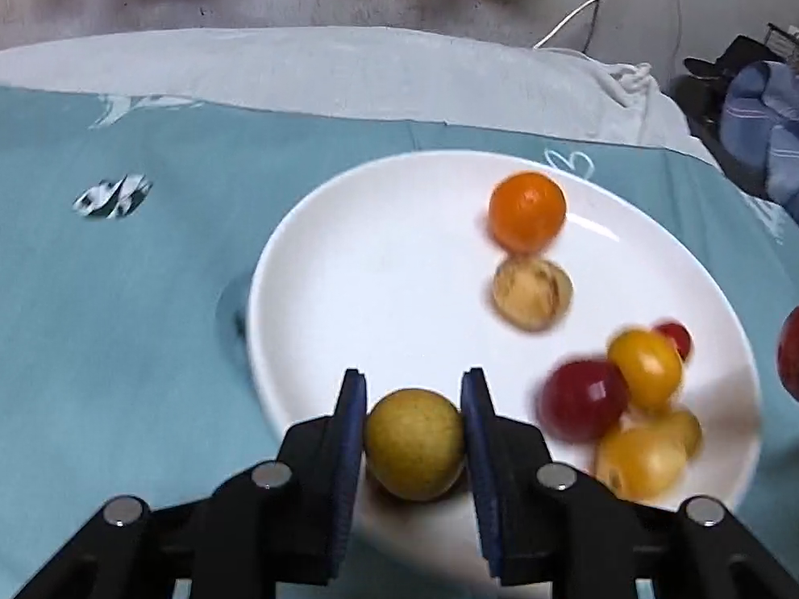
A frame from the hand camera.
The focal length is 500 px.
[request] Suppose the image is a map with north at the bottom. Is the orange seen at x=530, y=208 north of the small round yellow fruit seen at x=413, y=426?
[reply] no
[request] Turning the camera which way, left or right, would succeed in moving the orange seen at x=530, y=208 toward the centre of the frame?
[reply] right
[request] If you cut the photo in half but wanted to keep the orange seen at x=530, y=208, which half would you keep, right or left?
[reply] right
